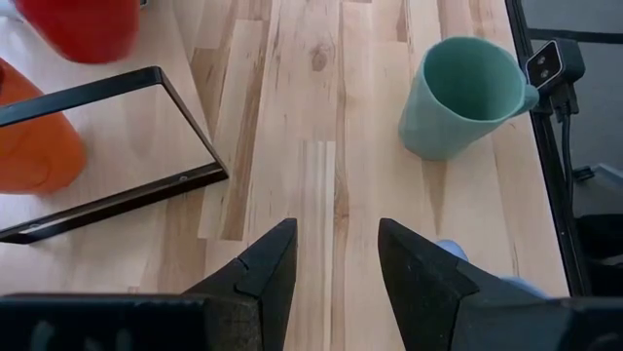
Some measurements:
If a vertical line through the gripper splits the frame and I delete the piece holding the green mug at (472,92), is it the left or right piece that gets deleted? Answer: Right
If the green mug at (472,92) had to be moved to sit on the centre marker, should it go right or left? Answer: Left
